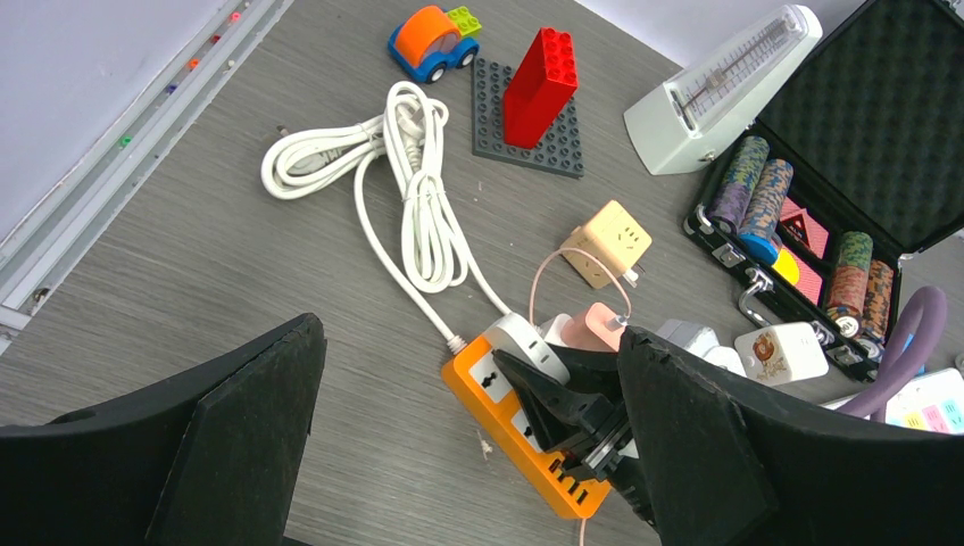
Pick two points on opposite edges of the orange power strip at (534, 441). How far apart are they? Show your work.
Physical span ~ 16.3 cm
Endpoints: (459, 354), (594, 512)
Span in pixels = sqrt((594 - 459)**2 + (512 - 354)**2) = 208 px
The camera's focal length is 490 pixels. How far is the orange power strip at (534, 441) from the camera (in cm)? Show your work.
Depth = focal length * physical span / span in pixels = 490 * 16.3 / 208 = 38.4 cm
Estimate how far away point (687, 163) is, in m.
0.592
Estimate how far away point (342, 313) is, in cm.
39.0
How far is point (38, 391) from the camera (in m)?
0.301
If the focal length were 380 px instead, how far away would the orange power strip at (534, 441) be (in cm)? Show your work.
Depth = focal length * physical span / span in pixels = 380 * 16.3 / 208 = 29.8 cm
